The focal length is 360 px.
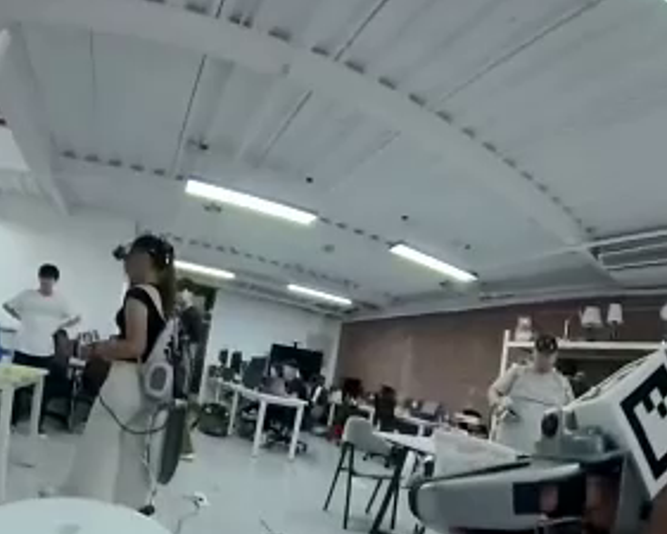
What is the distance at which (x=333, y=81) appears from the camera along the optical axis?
2.28 metres

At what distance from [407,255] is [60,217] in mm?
4317

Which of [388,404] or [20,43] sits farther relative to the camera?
[388,404]

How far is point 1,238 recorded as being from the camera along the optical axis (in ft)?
11.04

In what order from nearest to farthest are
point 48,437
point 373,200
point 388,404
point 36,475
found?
point 36,475 → point 48,437 → point 373,200 → point 388,404

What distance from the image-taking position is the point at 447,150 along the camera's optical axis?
2722mm

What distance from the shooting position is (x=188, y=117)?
2831 millimetres

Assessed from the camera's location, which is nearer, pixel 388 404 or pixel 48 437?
pixel 48 437

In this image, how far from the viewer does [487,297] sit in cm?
521.5

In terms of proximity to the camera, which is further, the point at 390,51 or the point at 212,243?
the point at 212,243

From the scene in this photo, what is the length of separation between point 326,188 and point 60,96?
8.529ft

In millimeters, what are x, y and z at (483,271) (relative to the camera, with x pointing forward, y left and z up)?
(5069, -2013, -15)

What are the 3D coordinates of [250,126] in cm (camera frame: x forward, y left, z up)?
(272.1, 57.6, 108.5)

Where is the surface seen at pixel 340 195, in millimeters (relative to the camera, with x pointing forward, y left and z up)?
(3932, -85, 740)

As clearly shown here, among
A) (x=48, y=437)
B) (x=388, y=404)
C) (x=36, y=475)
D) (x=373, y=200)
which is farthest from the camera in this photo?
(x=388, y=404)

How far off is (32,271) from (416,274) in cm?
518.1

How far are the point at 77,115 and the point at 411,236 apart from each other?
380.4 cm

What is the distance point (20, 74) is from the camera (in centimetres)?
191.1

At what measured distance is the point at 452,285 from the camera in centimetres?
532.3

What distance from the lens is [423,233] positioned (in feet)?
14.79

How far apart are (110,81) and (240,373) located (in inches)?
136.87

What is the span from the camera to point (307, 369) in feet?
15.51

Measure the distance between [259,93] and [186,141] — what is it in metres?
0.96
